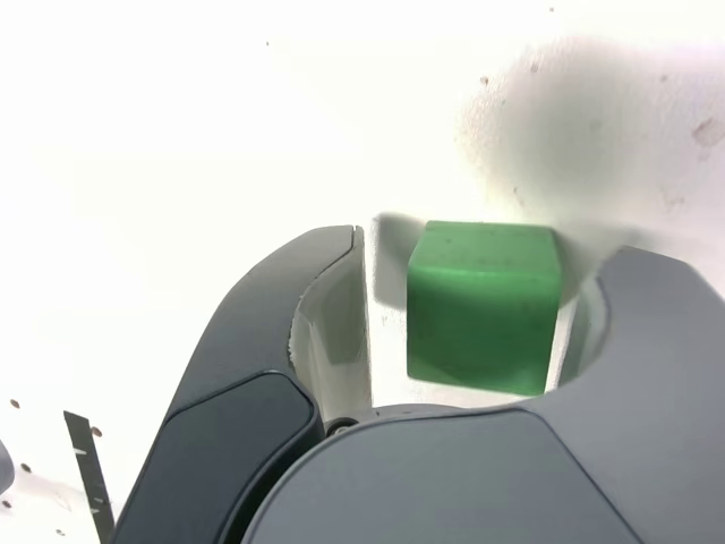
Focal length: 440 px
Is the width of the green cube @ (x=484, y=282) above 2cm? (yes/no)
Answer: yes
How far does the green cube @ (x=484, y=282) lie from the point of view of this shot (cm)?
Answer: 11.7cm
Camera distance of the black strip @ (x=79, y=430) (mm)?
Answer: 280mm
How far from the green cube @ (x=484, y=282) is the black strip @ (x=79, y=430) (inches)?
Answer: 11.2in
